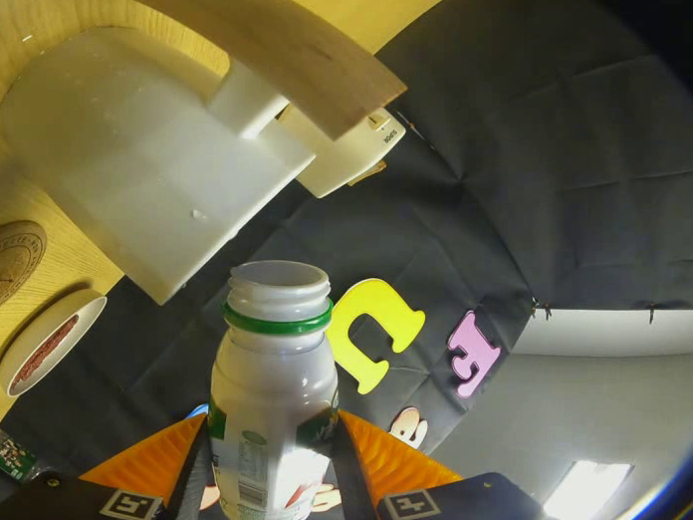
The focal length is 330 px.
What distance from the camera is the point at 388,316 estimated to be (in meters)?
1.026

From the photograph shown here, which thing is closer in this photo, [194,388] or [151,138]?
[151,138]

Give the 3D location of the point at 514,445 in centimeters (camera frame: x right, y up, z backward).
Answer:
(112.8, -123.0, -150.3)

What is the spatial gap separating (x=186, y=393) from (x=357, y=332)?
0.525 m

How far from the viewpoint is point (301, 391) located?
0.332 ft

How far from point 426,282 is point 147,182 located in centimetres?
111.8

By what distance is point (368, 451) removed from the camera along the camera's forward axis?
0.100 m

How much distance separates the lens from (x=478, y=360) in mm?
1303

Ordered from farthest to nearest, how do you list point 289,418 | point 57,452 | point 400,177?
1. point 400,177
2. point 57,452
3. point 289,418

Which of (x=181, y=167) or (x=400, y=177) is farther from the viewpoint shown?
(x=400, y=177)

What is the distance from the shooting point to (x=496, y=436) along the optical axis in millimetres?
1586

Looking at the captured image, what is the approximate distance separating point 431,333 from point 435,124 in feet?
2.832

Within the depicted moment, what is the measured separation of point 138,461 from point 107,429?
2.613 ft

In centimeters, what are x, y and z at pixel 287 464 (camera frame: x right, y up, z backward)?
(-1.8, -9.0, -10.1)

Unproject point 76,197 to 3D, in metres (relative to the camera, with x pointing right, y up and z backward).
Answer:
(-0.083, 0.026, -0.076)

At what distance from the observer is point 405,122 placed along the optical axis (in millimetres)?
1133

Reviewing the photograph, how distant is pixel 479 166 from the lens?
1139mm

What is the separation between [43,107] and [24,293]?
0.819ft

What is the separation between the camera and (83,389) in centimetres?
52.6

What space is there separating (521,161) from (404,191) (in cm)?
46.5

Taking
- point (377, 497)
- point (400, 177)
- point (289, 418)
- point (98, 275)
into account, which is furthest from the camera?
point (400, 177)

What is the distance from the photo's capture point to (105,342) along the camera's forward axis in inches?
22.62
